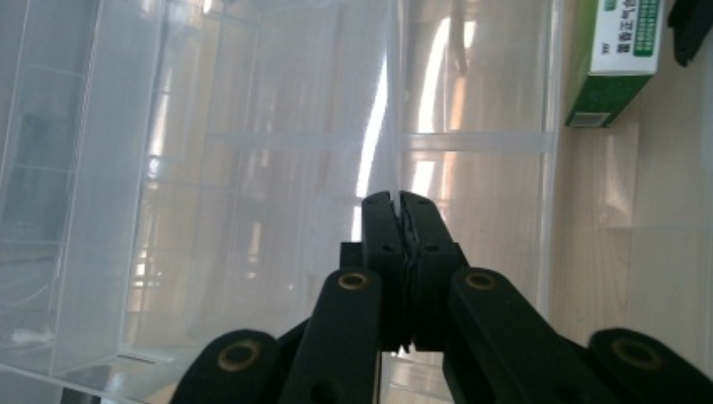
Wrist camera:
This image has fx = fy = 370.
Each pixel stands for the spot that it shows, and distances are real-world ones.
straight-line distance pixel (491, 251) to pixel (660, 334): 11.4 cm
3D distance between pixel (409, 130) and pixel (549, 180): 11.4 cm
distance camera to pixel (549, 180): 26.5 cm
measured distance pixel (559, 236) to pixel (496, 258): 4.6 cm
camera-to-pixel (496, 258) distance: 27.4 cm
measured depth of pixel (559, 236): 26.0 cm
camera depth of pixel (409, 130): 30.6 cm
